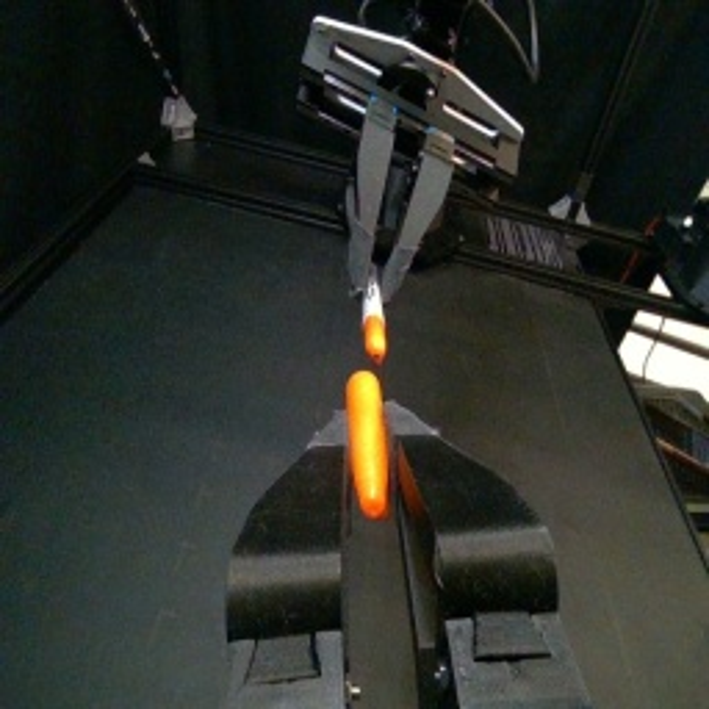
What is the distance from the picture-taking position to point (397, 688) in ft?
1.01

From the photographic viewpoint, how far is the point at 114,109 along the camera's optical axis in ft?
2.06

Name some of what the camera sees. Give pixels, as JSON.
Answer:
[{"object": "cap", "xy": [364, 444]}]

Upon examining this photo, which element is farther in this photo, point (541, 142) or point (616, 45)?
point (541, 142)

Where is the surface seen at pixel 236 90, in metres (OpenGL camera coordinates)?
(-0.215, 0.372, -0.793)

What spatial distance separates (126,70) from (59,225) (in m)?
0.22

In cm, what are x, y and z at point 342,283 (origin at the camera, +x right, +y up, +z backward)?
(-1.6, 7.8, -59.7)

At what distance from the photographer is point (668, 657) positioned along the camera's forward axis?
0.36 m

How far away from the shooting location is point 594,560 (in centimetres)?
40.1

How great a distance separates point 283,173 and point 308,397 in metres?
0.42

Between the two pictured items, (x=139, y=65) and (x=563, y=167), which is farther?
(x=563, y=167)

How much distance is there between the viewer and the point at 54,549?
12.80 inches

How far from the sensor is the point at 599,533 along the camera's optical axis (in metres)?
0.42

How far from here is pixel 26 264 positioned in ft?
1.61

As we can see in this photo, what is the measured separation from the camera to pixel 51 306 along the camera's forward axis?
1.562 ft

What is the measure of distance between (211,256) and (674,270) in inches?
29.93

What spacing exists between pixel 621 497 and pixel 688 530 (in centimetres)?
6.7

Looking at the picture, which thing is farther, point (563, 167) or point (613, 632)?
point (563, 167)
